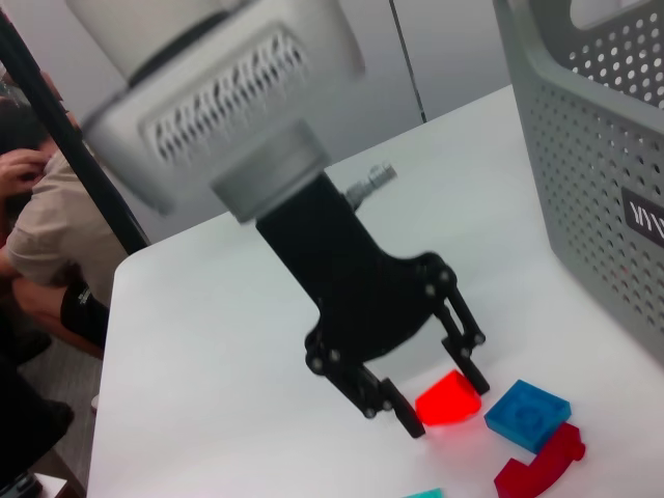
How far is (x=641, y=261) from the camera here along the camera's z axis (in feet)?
1.006

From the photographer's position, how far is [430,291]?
30.0 cm

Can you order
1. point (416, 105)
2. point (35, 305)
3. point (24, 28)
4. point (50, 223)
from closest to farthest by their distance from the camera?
point (24, 28) → point (416, 105) → point (50, 223) → point (35, 305)

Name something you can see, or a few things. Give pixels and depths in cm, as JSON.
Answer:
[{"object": "red block", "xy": [448, 398], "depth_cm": 35.1}, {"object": "person", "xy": [42, 229], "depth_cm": 130.0}]

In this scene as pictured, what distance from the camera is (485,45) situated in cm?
75.6

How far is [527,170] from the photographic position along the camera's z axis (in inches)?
21.77

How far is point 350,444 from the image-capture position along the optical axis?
1.234 feet

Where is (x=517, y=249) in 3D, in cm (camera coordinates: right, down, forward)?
(13.3, -0.2, 47.0)

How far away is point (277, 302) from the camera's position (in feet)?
1.717

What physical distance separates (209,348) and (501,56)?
509mm

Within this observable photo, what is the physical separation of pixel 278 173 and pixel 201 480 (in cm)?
22.9

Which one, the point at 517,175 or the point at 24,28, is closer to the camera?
the point at 517,175

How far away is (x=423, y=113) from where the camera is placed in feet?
2.593

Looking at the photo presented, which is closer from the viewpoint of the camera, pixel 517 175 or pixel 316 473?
pixel 316 473

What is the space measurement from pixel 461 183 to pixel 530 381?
0.250 metres

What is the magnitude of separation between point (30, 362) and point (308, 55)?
7.580 feet

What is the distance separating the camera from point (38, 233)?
1.305 m

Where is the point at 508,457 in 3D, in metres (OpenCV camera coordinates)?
(0.089, 0.108, 0.332)
